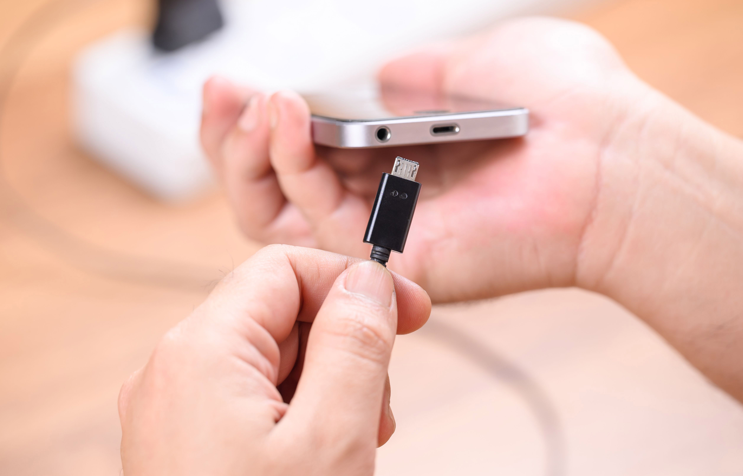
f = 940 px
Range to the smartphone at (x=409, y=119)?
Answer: 28.8 cm
